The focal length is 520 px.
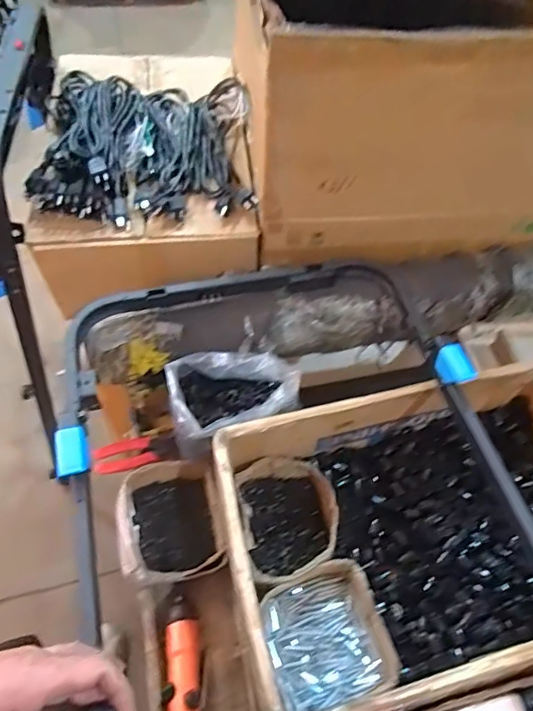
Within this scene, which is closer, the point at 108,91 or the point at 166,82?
the point at 108,91

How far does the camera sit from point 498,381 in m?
0.768

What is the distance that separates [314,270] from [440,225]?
0.232 metres

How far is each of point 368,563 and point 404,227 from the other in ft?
1.688

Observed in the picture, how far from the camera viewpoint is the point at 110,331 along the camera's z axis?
0.761 meters

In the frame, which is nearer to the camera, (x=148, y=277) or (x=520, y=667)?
(x=520, y=667)

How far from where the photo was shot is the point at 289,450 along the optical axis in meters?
0.756

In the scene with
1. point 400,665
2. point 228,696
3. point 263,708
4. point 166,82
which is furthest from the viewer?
point 166,82

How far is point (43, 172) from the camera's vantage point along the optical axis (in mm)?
808

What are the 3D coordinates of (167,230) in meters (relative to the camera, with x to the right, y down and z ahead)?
(-0.150, -0.192, 0.810)

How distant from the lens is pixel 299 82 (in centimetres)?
59.9

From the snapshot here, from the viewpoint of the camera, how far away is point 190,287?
75.7 centimetres

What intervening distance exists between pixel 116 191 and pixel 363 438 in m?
0.547

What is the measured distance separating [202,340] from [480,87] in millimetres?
504

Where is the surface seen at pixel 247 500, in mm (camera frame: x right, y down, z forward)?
(-26, 212, 762)

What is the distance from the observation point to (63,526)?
142.5cm

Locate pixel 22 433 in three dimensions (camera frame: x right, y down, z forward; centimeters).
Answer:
(-72.3, 23.4, 160.0)

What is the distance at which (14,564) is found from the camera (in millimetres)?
1404

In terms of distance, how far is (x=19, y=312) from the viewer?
0.871 metres

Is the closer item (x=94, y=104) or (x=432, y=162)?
(x=432, y=162)

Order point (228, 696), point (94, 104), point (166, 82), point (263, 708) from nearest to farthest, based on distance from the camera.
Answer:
point (263, 708) < point (228, 696) < point (94, 104) < point (166, 82)

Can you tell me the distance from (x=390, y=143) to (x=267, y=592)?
0.611m

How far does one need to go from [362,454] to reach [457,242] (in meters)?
0.398
